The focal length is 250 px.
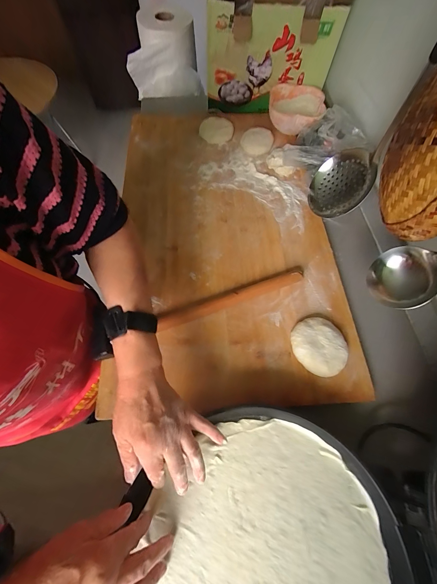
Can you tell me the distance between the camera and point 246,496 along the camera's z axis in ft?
1.06

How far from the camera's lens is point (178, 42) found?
0.72 m

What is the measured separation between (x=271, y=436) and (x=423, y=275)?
30.7 centimetres

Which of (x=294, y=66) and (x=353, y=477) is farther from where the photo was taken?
(x=294, y=66)

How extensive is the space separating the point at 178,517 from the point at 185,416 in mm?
131

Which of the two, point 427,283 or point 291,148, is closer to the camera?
point 427,283

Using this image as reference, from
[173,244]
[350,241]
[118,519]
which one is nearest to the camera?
[118,519]

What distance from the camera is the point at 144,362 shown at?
0.30 m

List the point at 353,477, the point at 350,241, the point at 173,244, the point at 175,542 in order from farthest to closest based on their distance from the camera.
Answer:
the point at 350,241, the point at 173,244, the point at 353,477, the point at 175,542

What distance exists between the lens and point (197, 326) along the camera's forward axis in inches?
17.64

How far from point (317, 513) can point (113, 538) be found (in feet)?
0.79

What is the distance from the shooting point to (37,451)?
82.9 centimetres

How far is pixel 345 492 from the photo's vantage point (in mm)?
330

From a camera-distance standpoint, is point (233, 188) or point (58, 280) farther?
point (233, 188)

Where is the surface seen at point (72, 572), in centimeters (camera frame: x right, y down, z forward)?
(-12.9, 24.7, 22.3)

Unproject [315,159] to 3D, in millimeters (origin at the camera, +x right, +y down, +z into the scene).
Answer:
(205, -281, 537)

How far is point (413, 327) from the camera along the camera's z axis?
471 millimetres

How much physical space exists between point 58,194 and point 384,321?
0.56m

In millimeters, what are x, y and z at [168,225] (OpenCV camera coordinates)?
(-107, -143, 543)

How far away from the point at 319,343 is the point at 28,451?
984 mm

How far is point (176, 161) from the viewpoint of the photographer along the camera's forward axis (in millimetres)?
620

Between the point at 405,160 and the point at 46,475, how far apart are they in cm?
118.9

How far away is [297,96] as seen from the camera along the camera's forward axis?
0.66 meters
